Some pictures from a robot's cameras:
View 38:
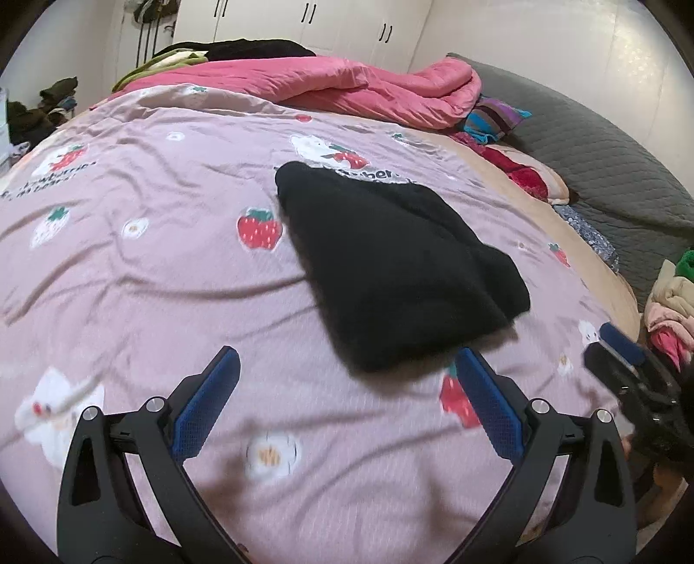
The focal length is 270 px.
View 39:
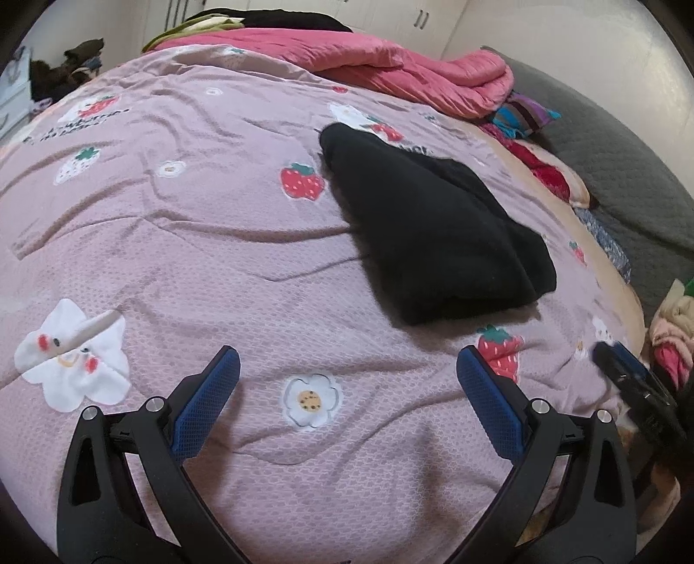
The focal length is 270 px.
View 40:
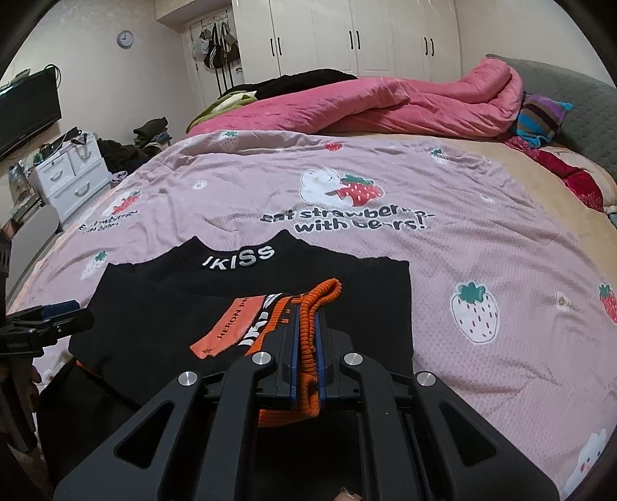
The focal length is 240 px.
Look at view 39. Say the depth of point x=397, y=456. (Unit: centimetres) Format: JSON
{"estimate_cm": 12.0}

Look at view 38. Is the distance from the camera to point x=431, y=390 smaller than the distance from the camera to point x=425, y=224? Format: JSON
{"estimate": true}

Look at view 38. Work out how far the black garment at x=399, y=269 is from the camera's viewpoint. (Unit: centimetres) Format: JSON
{"estimate_cm": 18.0}

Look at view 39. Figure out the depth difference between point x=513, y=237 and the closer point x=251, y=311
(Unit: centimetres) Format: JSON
{"estimate_cm": 5.9}

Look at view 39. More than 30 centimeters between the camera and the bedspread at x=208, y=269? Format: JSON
{"estimate": false}

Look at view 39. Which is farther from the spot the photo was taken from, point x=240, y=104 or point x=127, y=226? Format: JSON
{"estimate": "point x=240, y=104"}

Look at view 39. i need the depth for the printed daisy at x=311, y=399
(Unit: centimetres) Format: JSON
{"estimate_cm": 13.0}

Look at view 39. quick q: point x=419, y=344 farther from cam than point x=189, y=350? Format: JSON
{"estimate": true}

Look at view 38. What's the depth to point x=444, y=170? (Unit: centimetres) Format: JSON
{"estimate_cm": 58.9}

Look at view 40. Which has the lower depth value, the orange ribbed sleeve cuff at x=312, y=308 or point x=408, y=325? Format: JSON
{"estimate": "orange ribbed sleeve cuff at x=312, y=308"}

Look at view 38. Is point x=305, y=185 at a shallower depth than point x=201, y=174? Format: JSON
{"estimate": true}

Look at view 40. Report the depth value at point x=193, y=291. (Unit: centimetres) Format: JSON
{"estimate_cm": 24.2}

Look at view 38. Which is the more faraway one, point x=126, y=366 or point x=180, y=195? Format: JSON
{"estimate": "point x=180, y=195"}

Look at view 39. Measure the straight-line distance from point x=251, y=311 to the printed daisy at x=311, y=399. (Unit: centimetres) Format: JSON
{"estimate_cm": 6.5}

